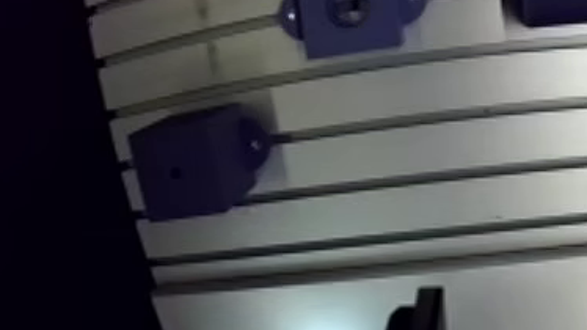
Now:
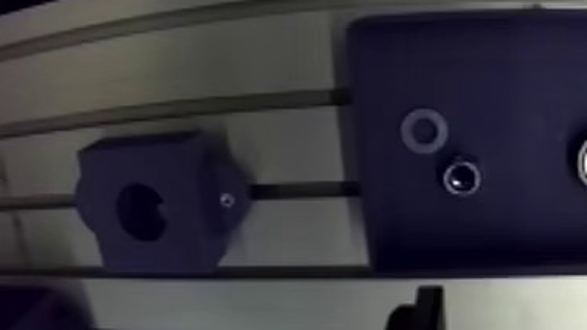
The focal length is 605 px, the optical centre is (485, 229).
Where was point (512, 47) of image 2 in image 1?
out of view
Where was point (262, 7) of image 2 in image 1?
out of view
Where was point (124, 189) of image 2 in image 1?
out of view
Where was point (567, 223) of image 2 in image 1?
out of view
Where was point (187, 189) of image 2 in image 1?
out of view
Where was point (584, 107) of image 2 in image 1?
out of view
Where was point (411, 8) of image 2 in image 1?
out of view
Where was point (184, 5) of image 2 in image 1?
out of view
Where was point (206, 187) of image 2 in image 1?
out of view
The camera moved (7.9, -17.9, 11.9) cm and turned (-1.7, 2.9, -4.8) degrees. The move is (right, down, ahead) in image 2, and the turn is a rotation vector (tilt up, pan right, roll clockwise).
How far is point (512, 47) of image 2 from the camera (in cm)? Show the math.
In image 1: out of view, so can't triangulate
Depth ≈ 28.3 cm
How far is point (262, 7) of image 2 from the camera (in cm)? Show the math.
In image 1: out of view, so can't triangulate
Depth ≈ 28.2 cm
